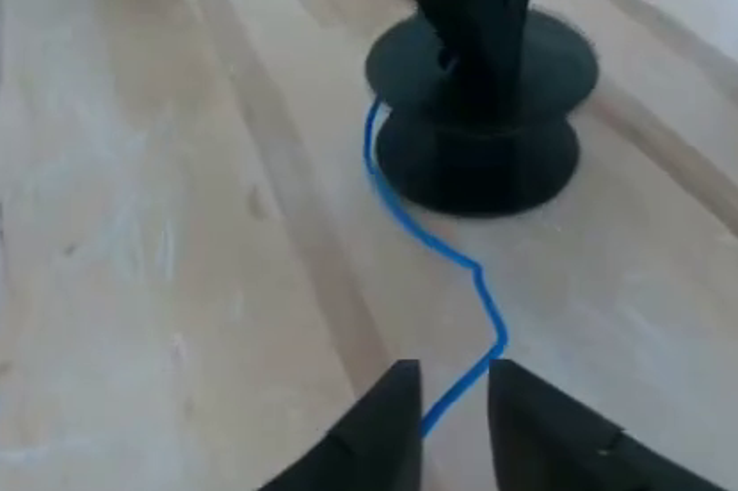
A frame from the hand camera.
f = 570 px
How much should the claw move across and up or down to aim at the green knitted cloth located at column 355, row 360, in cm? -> no green knitted cloth in this image
